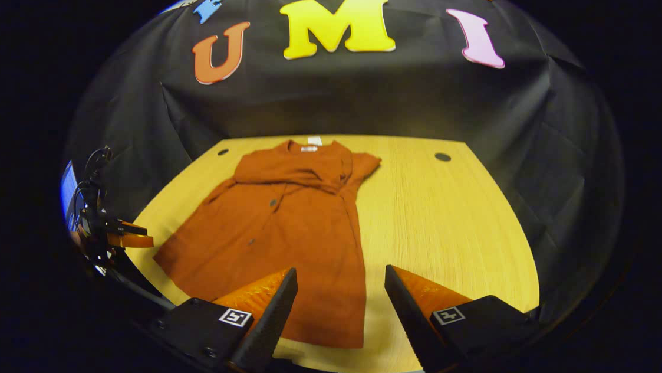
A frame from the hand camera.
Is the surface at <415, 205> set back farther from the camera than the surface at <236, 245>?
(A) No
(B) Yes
B
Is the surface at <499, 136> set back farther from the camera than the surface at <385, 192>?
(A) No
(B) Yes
B
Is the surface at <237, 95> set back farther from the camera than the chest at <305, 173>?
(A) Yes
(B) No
A
